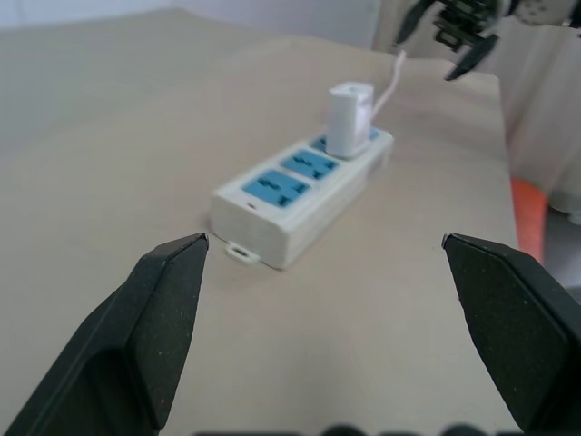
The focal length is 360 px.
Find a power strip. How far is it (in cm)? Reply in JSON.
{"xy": [269, 213], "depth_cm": 20.0}
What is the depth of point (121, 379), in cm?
6.0
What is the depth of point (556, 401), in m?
0.062
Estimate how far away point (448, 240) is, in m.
0.101
